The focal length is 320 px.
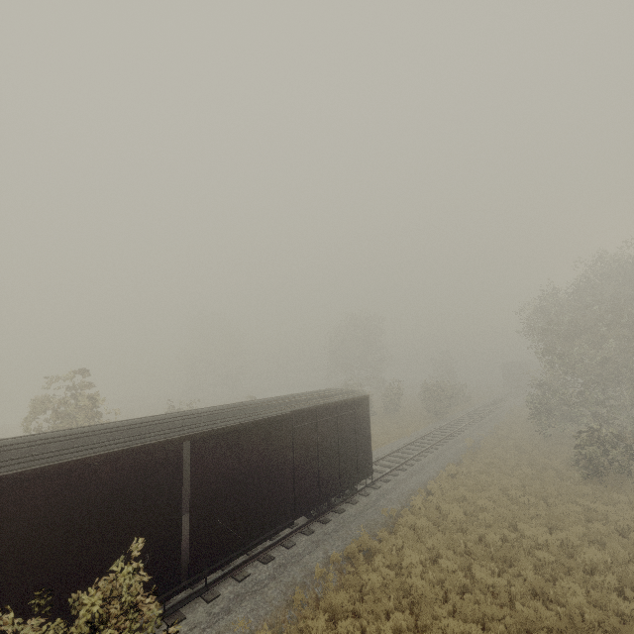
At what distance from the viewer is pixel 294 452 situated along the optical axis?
36.6 ft

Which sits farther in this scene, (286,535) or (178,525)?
(286,535)

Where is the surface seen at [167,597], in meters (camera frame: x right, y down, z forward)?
(-3.48, 6.55, 7.39)

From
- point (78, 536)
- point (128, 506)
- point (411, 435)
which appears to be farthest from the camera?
point (411, 435)

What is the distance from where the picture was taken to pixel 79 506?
6426 mm

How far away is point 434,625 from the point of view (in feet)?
26.9

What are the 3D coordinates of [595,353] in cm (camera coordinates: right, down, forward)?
(1802, 234, 2048)

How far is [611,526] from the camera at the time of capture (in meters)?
12.4

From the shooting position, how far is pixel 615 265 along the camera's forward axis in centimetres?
2506

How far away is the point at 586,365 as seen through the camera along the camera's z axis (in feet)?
69.5

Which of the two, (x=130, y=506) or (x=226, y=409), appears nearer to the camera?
(x=130, y=506)

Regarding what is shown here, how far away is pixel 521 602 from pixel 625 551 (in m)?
5.11

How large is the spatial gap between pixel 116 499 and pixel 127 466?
676 millimetres

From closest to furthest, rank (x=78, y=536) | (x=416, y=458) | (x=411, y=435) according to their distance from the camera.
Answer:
(x=78, y=536), (x=416, y=458), (x=411, y=435)

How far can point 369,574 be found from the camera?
32.4ft

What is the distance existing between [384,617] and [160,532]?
21.7 feet

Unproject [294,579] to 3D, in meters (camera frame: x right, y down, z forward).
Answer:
(-0.69, 8.16, 9.87)

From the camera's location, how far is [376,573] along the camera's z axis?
10.5m

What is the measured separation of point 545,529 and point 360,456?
758 cm

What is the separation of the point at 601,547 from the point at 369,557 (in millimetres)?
8473

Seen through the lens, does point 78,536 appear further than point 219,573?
No
